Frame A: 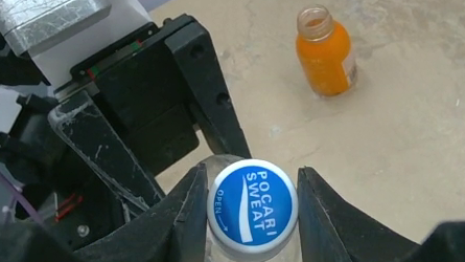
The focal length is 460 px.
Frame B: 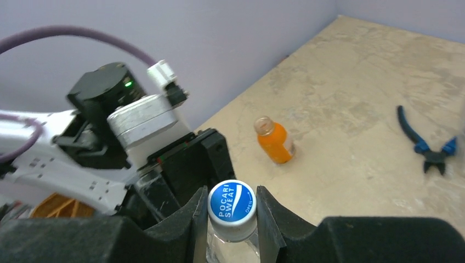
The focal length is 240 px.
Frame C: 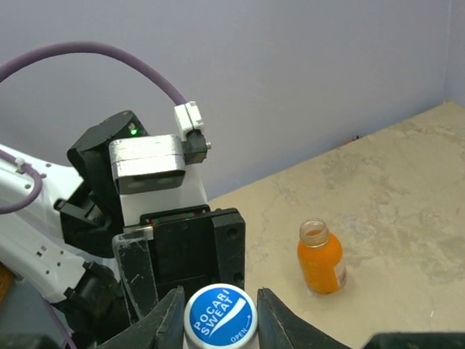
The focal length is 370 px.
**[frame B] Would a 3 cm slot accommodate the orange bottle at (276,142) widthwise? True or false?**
False.

